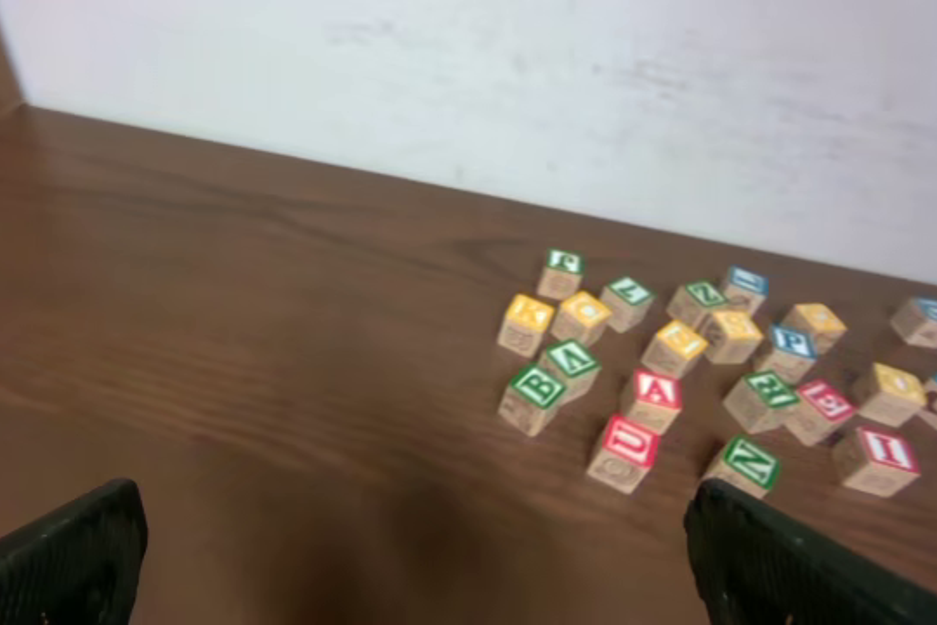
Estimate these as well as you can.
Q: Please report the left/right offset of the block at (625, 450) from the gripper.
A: 12.9 centimetres to the right
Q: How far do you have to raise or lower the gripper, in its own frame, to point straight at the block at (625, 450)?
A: 15.2 centimetres down
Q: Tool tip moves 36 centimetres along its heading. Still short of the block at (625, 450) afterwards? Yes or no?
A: No
